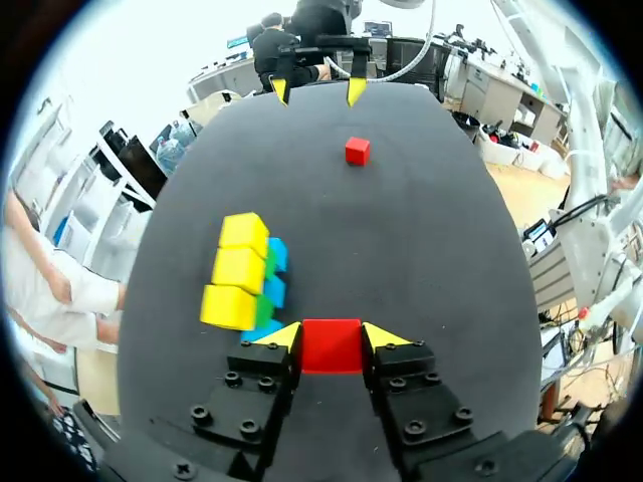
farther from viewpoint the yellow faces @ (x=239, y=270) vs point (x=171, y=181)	Point (x=171, y=181)
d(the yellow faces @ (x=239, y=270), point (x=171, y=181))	16.5 in
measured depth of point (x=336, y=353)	3.8 in
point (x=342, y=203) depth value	11.1 in
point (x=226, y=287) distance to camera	5.6 in
